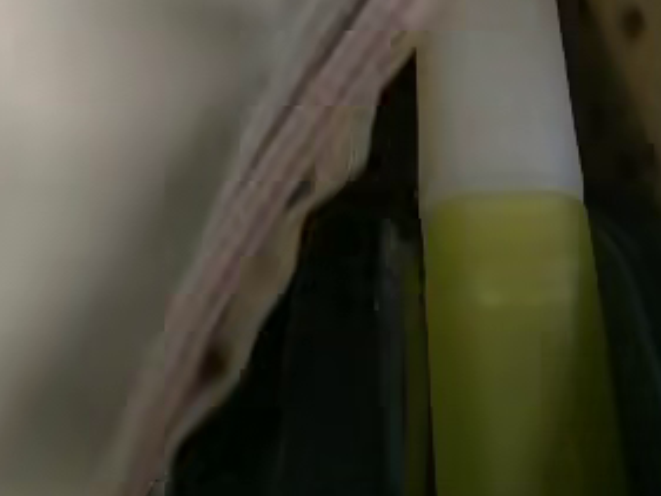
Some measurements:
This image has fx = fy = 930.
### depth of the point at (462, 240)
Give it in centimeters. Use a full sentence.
The estimated depth of the point at (462, 240) from the camera is 7.6 cm.

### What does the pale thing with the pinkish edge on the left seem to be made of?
Probably fabric

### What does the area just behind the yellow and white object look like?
It is very dark, almost black, with few details visible.

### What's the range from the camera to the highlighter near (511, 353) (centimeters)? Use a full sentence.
The highlighter near (511, 353) sits 7.3 cm from the camera.

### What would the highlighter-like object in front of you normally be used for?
It would normally be used for marking text in a bright colour.

